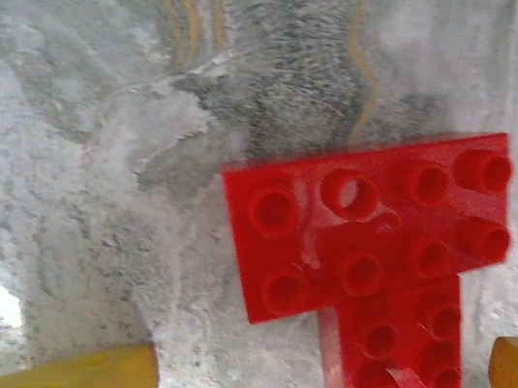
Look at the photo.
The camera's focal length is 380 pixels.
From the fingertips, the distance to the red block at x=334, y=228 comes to 0.036m.
